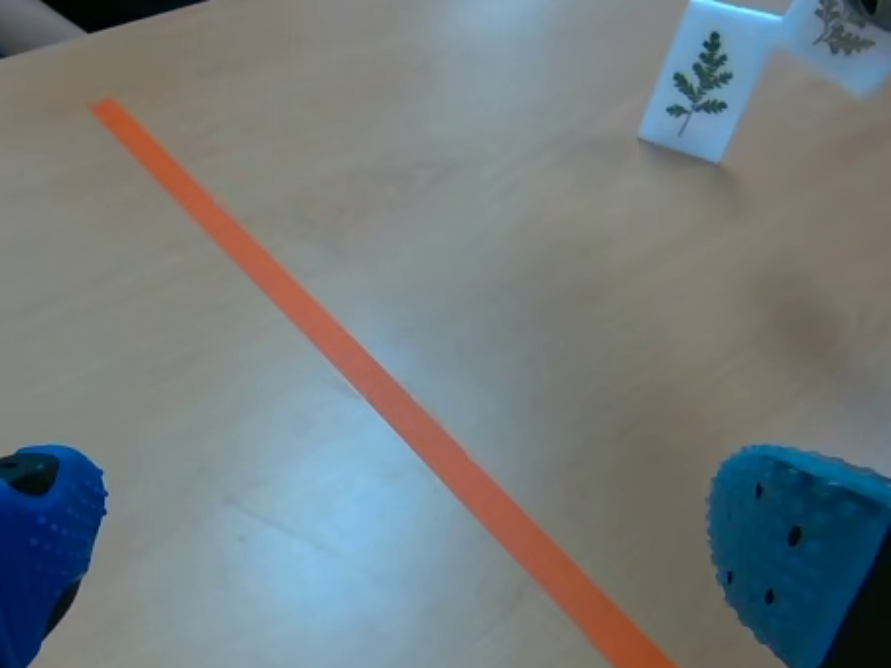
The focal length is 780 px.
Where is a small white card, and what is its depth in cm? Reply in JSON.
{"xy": [722, 46], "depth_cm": 47.3}
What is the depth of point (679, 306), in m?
0.437
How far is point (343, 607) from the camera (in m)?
0.322
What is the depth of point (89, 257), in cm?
44.3
